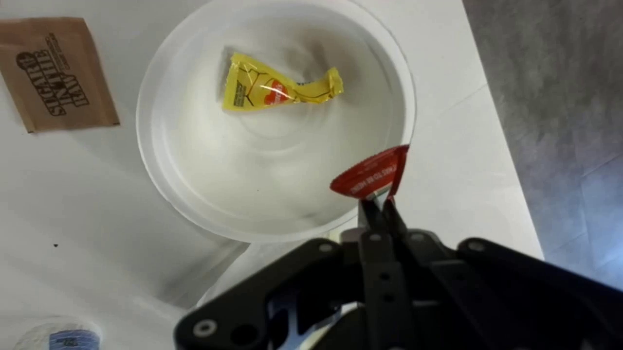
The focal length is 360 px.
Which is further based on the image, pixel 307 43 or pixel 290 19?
pixel 307 43

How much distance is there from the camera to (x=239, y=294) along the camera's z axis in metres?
0.097

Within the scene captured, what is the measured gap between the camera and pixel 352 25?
0.174 metres

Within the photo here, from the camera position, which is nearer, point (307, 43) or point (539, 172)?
point (307, 43)

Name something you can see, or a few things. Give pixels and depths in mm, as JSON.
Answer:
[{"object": "crimped red sachet", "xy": [366, 178], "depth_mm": 158}, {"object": "twisted yellow packet", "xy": [278, 91], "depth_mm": 219}, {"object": "round white bowl", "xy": [265, 158], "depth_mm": 261}]

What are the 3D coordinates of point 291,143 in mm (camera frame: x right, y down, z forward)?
(-17, -25, 261)

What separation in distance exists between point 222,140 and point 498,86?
131.7 centimetres

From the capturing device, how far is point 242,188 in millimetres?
252

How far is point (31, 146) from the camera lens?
0.725 ft

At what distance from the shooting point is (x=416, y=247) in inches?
4.78

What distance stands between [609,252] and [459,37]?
244.2cm

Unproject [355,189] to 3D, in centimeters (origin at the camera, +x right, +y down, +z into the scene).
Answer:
(1.8, 0.5, 16.1)

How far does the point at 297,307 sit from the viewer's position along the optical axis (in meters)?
0.112

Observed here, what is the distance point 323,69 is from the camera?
0.756ft

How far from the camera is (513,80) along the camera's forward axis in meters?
1.292

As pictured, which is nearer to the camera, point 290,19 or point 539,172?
point 290,19

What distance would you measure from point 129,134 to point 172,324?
195mm

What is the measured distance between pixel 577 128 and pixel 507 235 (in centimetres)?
144.0
